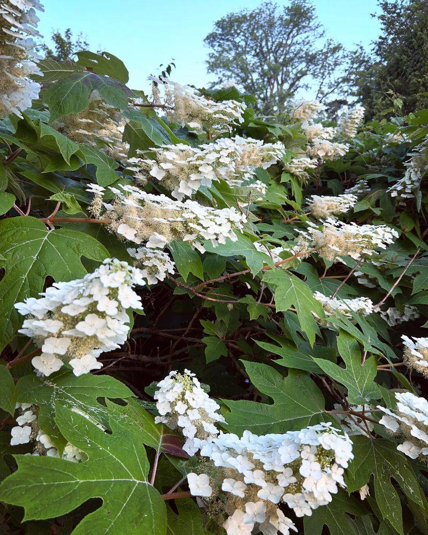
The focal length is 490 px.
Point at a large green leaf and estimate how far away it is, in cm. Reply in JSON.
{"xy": [68, 397], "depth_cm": 58.5}
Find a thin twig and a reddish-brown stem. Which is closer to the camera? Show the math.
Thin twig: pixel (396, 282), depth ~ 103.5 cm
Reddish-brown stem: pixel (78, 220), depth ~ 70.6 cm
Comparison: 70.6 < 103.5
Answer: reddish-brown stem
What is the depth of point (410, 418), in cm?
62.7
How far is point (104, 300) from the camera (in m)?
0.479
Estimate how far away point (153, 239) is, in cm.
67.4
